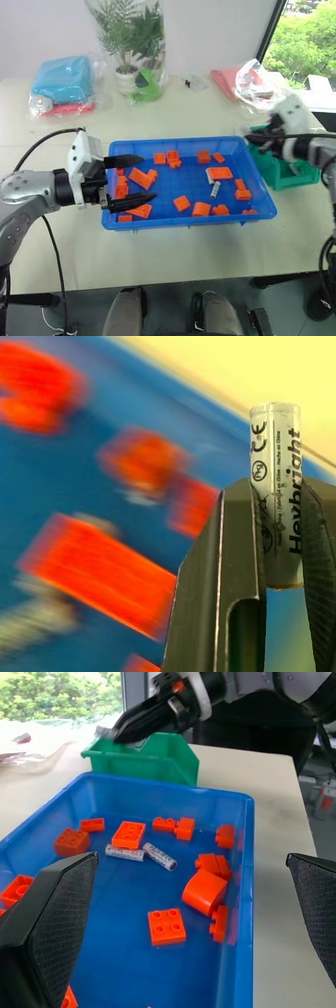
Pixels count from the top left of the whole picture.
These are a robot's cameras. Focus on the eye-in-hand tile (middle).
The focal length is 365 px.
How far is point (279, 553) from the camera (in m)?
0.087
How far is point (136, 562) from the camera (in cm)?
17.1
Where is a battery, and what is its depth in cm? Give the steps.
Position in the image: (274, 492)
Edges: (275, 402), (275, 586)
Size in the image = 586 - 402 = 184 px
Actual size ≈ 4.6 cm
Distance = focal length × actual size / size in the image = 365 × 4.6 / 184 = 9.1 cm
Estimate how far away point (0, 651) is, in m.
0.157
